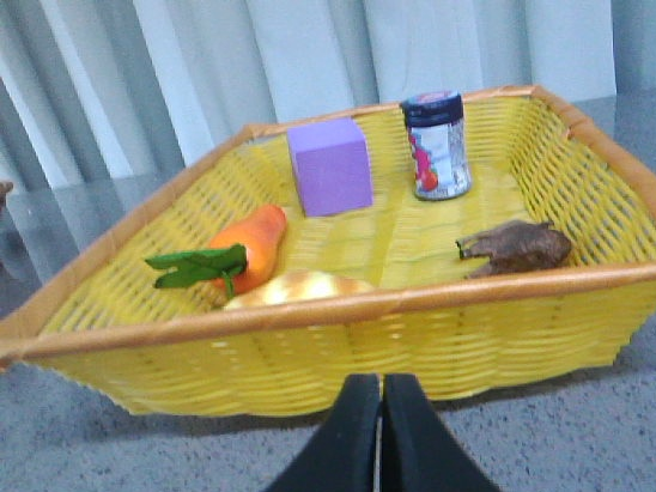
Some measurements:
- the purple block - width: 6.0 cm
- the small jar longest visible dimension: 8.2 cm
- estimated width of the small jar: 4.1 cm
- true distance the small jar at (x=432, y=114) to the carrot at (x=237, y=262): 19.4 cm
